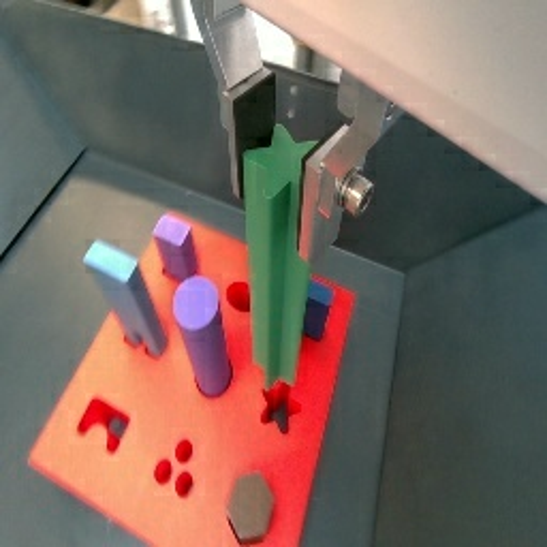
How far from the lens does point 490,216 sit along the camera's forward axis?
35.3 cm

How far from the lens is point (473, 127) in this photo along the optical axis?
2.55 inches

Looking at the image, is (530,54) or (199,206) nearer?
(530,54)

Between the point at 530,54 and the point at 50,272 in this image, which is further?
the point at 50,272

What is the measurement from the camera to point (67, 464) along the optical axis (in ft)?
0.918

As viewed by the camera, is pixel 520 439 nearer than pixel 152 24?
Yes

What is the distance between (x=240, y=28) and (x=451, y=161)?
296 mm

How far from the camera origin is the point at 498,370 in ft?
0.943

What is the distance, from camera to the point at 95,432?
29.1 centimetres

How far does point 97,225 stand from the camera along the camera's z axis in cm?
45.5

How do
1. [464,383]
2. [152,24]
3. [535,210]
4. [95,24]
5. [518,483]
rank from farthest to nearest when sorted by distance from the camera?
1. [152,24]
2. [95,24]
3. [535,210]
4. [464,383]
5. [518,483]

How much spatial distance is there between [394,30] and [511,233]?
35.3 centimetres

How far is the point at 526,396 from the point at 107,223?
484 mm

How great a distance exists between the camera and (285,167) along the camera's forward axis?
141 mm

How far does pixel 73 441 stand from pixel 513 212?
45.5 cm

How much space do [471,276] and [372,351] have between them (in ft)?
0.391

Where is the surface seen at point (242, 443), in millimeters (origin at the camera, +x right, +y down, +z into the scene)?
(-22, 112, 291)

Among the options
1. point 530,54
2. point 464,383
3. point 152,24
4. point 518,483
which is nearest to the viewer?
point 530,54

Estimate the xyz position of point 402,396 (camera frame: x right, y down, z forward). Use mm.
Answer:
(141, 96, 344)

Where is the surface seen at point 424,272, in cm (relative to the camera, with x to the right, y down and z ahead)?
(19.0, -0.1, 40.3)

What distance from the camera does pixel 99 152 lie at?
1.673ft

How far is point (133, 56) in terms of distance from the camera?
41.0cm

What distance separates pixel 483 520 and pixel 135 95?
497 millimetres
